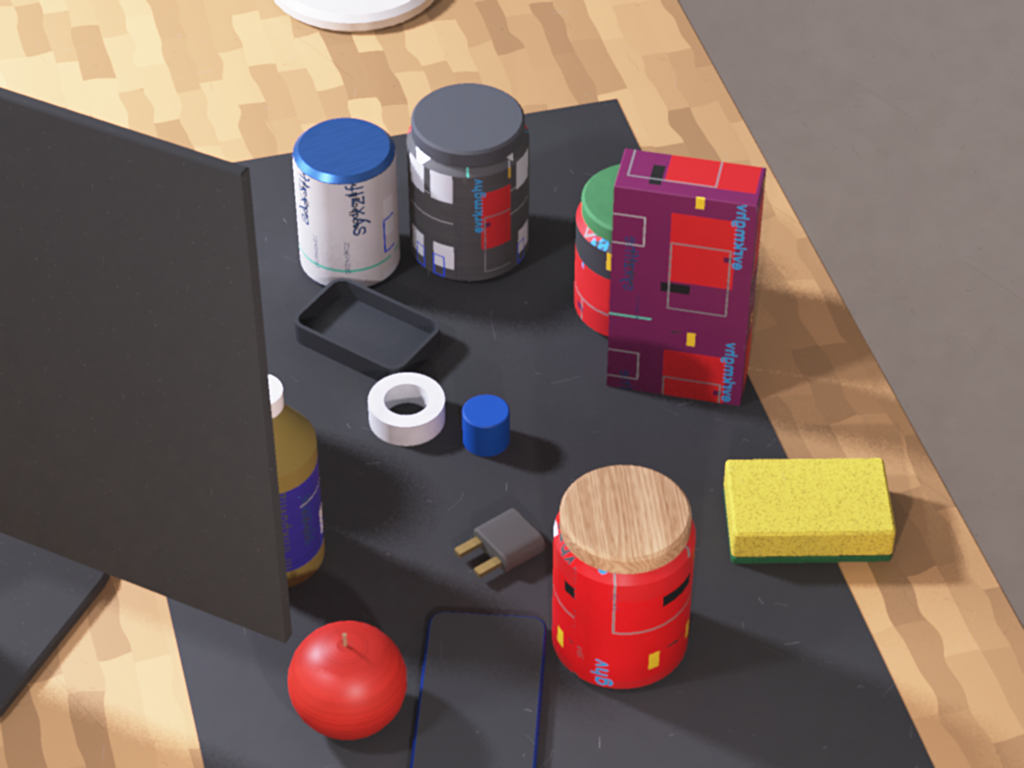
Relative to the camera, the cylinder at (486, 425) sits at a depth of 5.8 feet.
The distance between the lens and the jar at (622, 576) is 5.1 feet.
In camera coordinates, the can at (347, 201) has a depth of 6.0 feet.
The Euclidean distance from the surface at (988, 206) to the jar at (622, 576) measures 6.0 feet.
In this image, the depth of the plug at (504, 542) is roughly 5.6 feet.
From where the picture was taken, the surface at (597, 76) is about 6.8 feet away.
